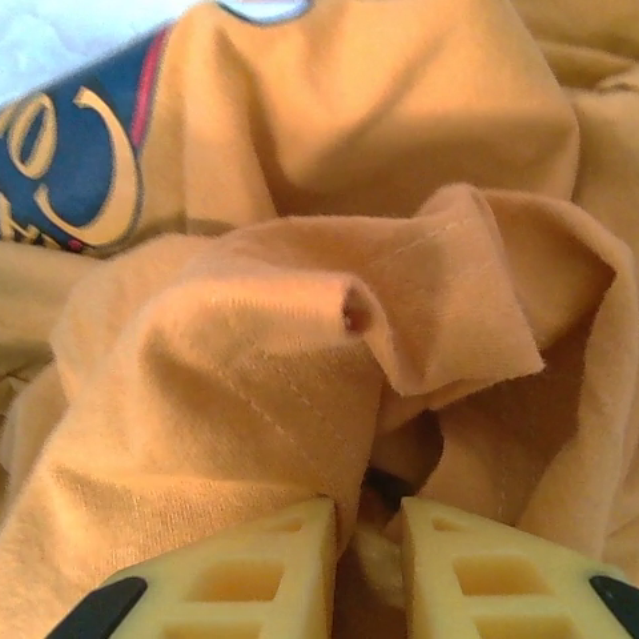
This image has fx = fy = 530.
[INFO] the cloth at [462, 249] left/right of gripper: Right
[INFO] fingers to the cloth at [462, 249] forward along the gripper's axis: 0.7 centimetres
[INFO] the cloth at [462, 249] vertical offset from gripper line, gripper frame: Up 4.8 centimetres
